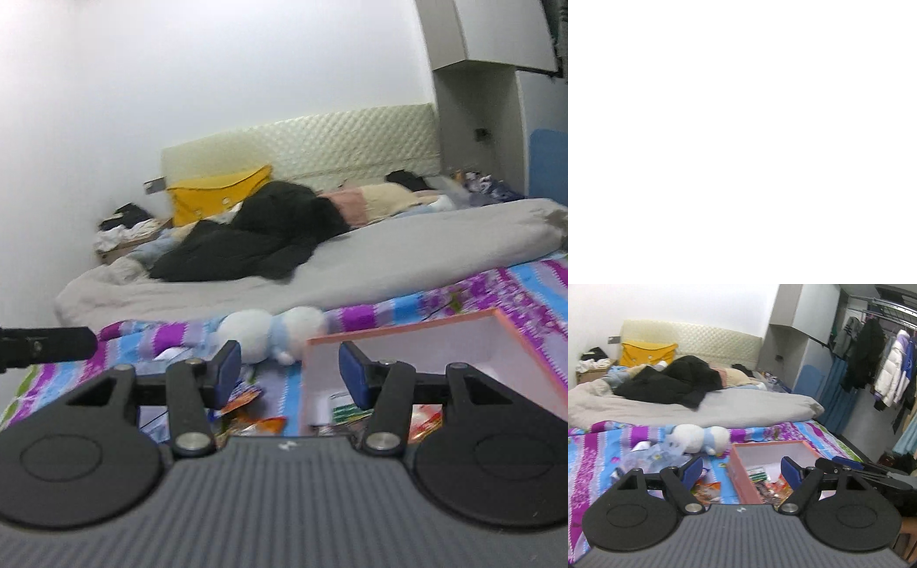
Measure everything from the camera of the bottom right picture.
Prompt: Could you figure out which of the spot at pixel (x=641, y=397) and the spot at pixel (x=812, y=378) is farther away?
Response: The spot at pixel (x=812, y=378)

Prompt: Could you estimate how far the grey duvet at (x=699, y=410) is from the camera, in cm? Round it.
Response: ~85 cm

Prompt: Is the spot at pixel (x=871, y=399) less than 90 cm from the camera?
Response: No

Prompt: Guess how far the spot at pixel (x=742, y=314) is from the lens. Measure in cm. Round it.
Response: ~184 cm

